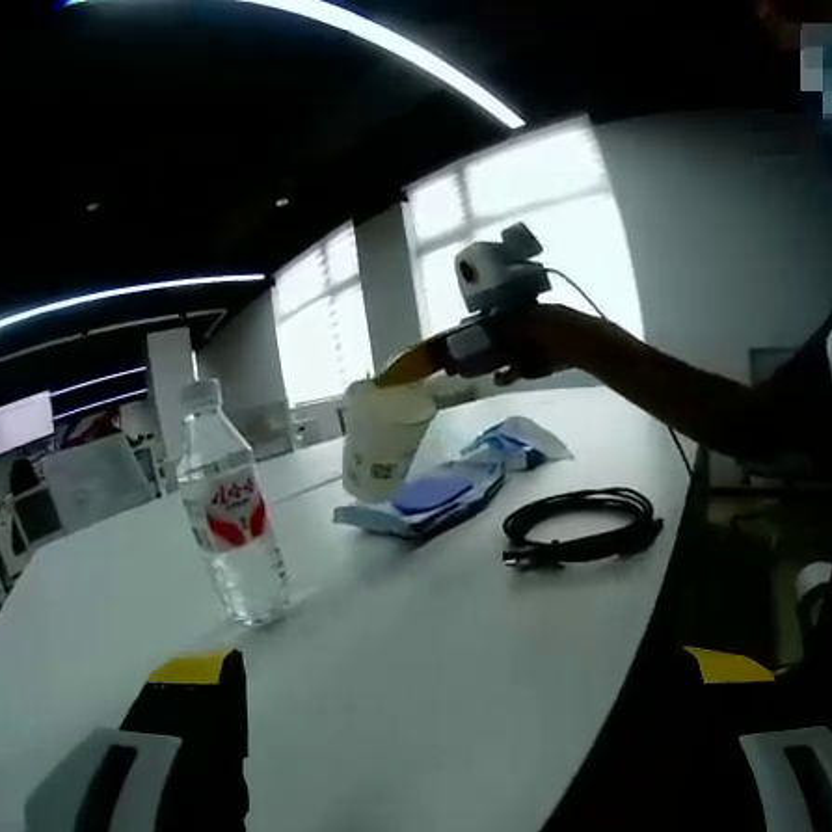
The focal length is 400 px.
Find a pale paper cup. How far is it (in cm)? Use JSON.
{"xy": [380, 438], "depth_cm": 28.7}
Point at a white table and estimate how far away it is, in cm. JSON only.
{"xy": [421, 689], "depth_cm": 17.8}
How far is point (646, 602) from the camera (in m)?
0.22
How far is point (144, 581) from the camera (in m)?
0.34
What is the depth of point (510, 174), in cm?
232.9
